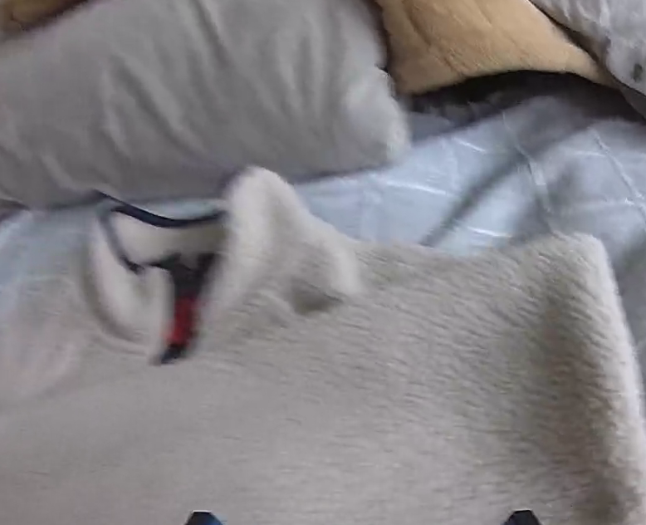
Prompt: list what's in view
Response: A fuzzy beige pullover, a grey pillow, a tan item and a patterned whitish item behind it, a light blue sheet, and two dark gripper tips at the bottom edge.

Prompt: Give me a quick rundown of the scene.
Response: The camera is looking at a bed with a fuzzy top laid out on it, collar toward the pillow end. Bedding is piled along the far side. The image is a bit blurry.

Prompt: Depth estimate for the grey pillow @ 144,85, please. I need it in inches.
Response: about 16.5 inches

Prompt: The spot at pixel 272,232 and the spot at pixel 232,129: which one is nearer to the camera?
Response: the spot at pixel 272,232

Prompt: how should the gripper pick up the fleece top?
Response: Pinch a fold of the fabric firmly and lift slowly so it doesn't slip or drag the bedding along.

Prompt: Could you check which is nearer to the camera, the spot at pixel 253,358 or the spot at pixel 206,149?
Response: the spot at pixel 253,358

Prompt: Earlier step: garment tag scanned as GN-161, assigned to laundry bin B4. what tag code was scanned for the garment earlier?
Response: GN-161

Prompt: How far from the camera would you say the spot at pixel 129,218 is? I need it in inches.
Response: about 15.6 inches

